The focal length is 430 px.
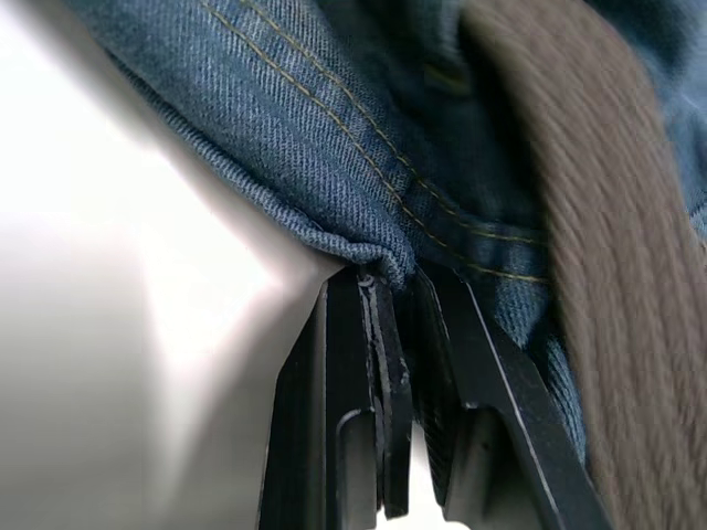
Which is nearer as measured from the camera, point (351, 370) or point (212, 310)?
point (351, 370)

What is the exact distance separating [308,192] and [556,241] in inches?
1.75

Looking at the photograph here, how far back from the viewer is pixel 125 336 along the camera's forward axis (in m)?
0.07

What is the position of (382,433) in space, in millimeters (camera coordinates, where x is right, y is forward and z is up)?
(5, 64, -26)

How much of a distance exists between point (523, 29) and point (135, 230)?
0.250ft

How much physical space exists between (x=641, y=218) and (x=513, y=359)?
40 millimetres

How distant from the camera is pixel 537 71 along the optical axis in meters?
0.07

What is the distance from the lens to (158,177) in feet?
0.26

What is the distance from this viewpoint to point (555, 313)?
7.2cm

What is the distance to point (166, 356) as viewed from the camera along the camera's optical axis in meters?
0.08

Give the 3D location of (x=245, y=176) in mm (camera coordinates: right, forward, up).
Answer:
(-20, 81, 15)

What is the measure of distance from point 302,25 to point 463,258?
57mm

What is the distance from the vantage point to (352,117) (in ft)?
0.30

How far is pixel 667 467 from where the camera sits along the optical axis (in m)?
0.07

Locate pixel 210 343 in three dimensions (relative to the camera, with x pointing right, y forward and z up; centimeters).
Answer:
(-2.7, 8.2, -1.7)

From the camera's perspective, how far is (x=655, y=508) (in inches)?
2.76

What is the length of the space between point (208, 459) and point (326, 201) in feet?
0.17

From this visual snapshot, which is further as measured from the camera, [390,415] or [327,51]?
[327,51]

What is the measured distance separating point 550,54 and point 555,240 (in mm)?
32

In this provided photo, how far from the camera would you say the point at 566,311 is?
0.231 ft
